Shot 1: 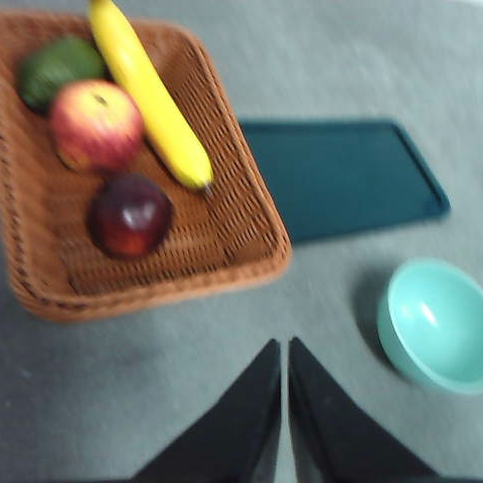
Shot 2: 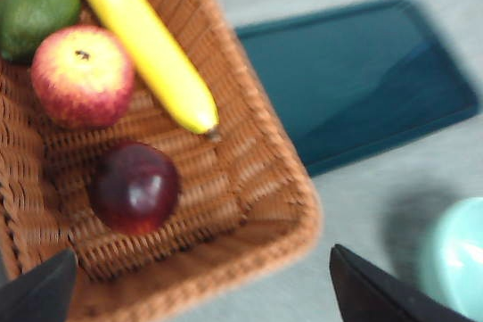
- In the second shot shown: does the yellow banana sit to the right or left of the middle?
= left
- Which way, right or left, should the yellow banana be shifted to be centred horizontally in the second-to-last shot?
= right
